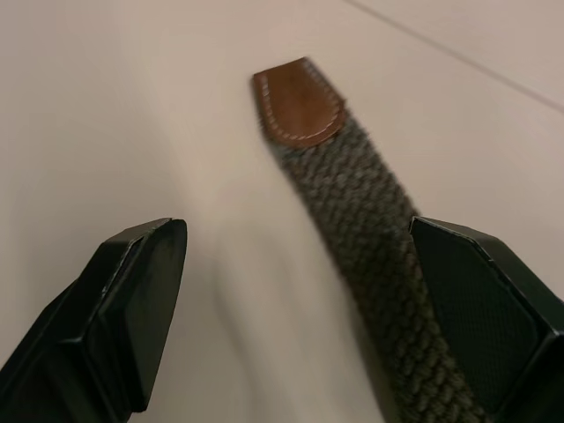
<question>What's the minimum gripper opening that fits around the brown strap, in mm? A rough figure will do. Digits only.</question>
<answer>29</answer>
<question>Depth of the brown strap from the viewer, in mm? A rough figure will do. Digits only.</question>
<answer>132</answer>
